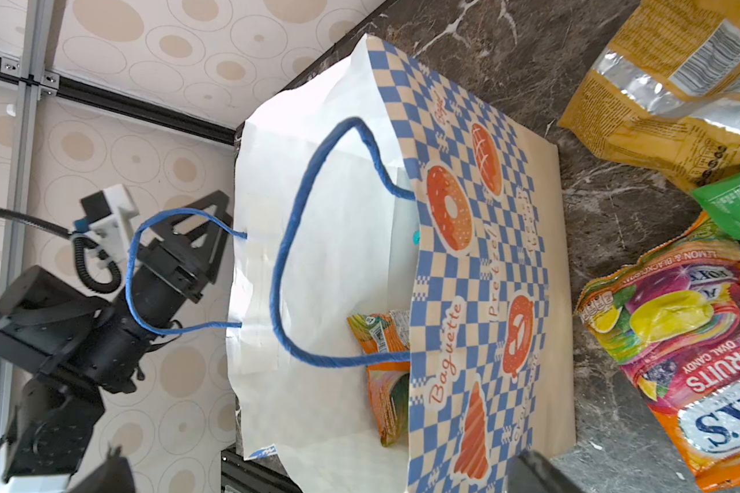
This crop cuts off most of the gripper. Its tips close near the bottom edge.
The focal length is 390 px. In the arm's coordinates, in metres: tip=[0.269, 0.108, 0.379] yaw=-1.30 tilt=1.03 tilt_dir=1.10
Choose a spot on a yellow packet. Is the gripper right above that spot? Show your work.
Yellow packet: pixel (717, 47)
Where the gripper would land: (646, 365)
Offset right in the image ~ 0.065 m
Offset up in the image ~ 0.213 m
Image right, in the arm's axes = (cos(yaw), sin(yaw)) = (cos(-1.30), sin(-1.30)) = (0.267, -0.964)
Image up, in the arm's axes = (-sin(yaw), cos(yaw)) = (0.964, 0.267)
Move = offset right * image right + offset up * image up = 0.065 * (0.267, -0.964) + 0.213 * (0.964, 0.267) = (0.223, -0.006) m
Goal = tip + move = (0.269, 0.108) + (0.223, -0.006) = (0.492, 0.102) m
Length of the move = sqrt(0.223**2 + (-0.006)**2) = 0.223 m
Lined up (within 0.02 m)? 0.223 >= 0.02, so no
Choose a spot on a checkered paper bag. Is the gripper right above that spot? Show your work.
Checkered paper bag: pixel (460, 256)
Where the gripper would land: (646, 365)
Offset right in the image ~ -0.037 m
Offset up in the image ~ 0.066 m
Image right, in the arm's axes = (cos(yaw), sin(yaw)) = (cos(-1.30), sin(-1.30)) = (0.267, -0.964)
Image up, in the arm's axes = (-sin(yaw), cos(yaw)) = (0.964, 0.267)
Move = offset right * image right + offset up * image up = -0.037 * (0.267, -0.964) + 0.066 * (0.964, 0.267) = (0.054, 0.053) m
Goal = tip + move = (0.269, 0.108) + (0.054, 0.053) = (0.323, 0.161) m
Length of the move = sqrt(0.054**2 + 0.053**2) = 0.076 m
Lined up (within 0.02 m)? 0.076 >= 0.02, so no
